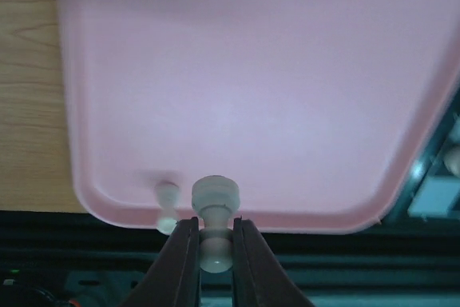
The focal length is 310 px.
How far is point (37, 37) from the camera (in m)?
0.16
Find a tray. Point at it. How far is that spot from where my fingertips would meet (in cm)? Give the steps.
Where the fingertips would meet: at (216, 238), depth ≈ 9.5 cm
Tray: at (241, 93), depth ≈ 18.5 cm
Ahead = object depth - fingertip depth = 18.5 - 9.5 = 9.0 cm
Right of the fingertips ≈ 1.5 cm
Down from the fingertips ≈ -5.4 cm
Distance = √(ahead² + right² + down²) = √(9.0² + 1.5² + (-5.4)²) = 10.6 cm
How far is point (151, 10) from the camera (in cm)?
15.9
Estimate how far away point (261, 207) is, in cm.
22.9
